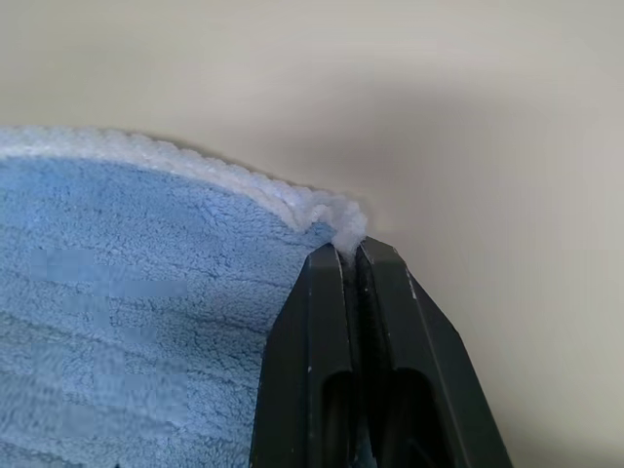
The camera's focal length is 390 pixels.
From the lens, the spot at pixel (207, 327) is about 3.5 inches away.
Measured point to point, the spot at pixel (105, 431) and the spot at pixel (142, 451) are 0.4 inches apart.
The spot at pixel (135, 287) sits 3.7 inches from the camera.
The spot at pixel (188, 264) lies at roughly 3.7 inches from the camera.
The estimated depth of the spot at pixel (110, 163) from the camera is 3.9 inches.
